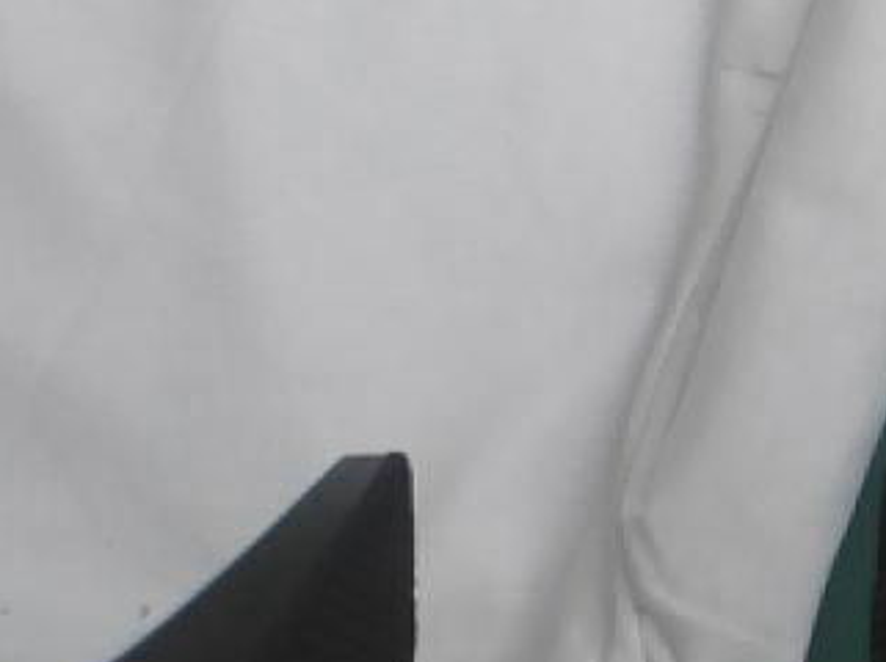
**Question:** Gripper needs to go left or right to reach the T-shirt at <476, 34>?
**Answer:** left

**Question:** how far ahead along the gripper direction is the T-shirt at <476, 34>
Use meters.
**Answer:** 0.177 meters

